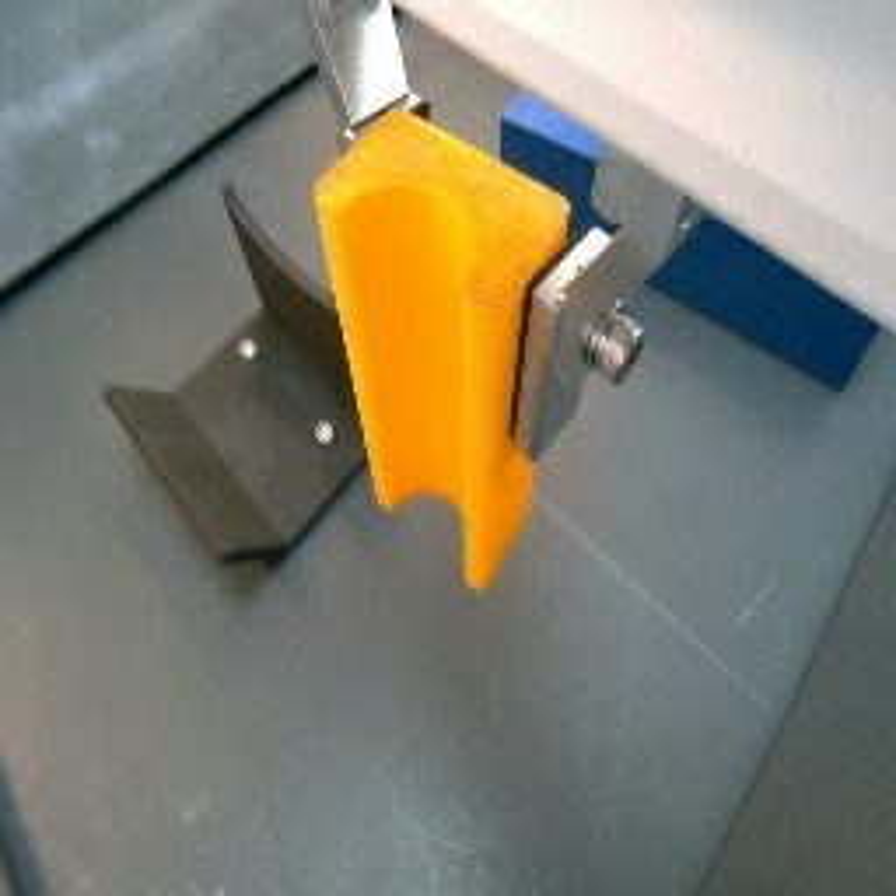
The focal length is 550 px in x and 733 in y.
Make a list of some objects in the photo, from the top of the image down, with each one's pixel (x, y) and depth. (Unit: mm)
1. blue block: [719, 274]; 305 mm
2. black metal bracket: [257, 442]; 308 mm

